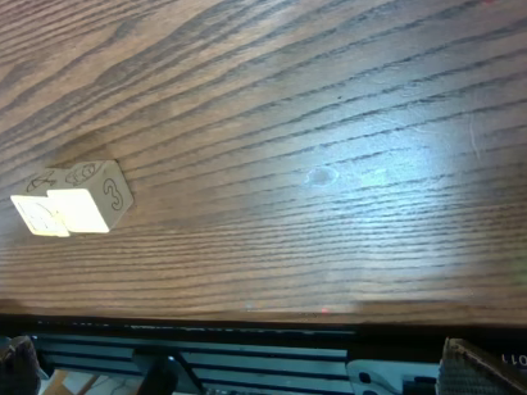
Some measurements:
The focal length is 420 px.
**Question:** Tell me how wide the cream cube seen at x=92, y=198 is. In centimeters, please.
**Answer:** 3.9 cm

